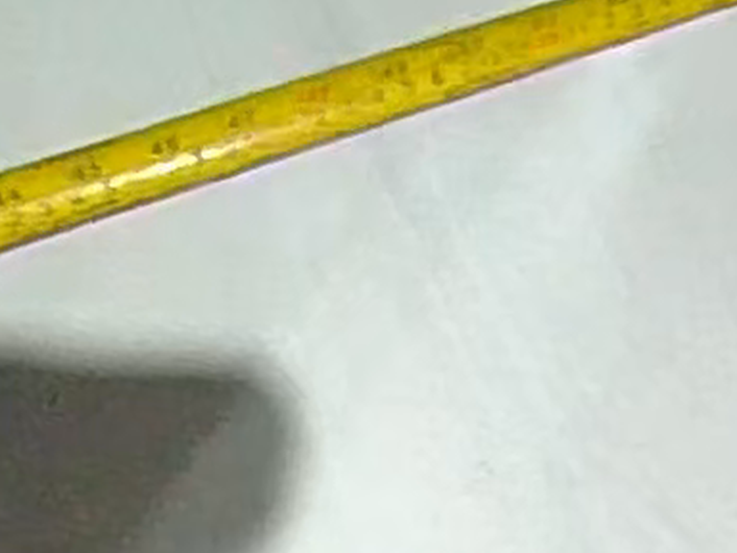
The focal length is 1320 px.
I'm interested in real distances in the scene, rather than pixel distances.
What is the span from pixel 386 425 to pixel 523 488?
4.4 cm

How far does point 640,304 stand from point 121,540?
0.566 feet

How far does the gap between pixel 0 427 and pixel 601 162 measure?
203mm

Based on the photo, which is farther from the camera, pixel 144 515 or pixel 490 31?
pixel 490 31

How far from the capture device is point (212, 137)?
0.407 metres

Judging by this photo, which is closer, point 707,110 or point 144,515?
point 144,515

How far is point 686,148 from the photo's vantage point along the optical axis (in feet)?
1.406

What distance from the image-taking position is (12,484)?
0.378m

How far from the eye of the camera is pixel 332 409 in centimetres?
39.3

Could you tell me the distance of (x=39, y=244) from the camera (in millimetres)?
395

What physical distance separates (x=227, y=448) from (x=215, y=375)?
0.87 inches

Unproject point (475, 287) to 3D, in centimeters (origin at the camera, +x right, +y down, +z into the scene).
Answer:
(3.2, 0.3, 40.8)

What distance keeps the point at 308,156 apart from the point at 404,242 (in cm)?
4.0

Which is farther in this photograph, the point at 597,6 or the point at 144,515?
the point at 597,6

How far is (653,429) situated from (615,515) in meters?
0.029

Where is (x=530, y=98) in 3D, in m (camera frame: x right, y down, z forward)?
(0.051, -0.057, 0.426)

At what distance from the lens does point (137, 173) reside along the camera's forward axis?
1.317 ft

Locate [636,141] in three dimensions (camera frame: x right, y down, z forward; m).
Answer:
(0.085, -0.043, 0.428)

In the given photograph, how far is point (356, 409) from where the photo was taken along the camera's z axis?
394mm

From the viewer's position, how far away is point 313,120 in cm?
41.4

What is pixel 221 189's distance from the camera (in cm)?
40.7
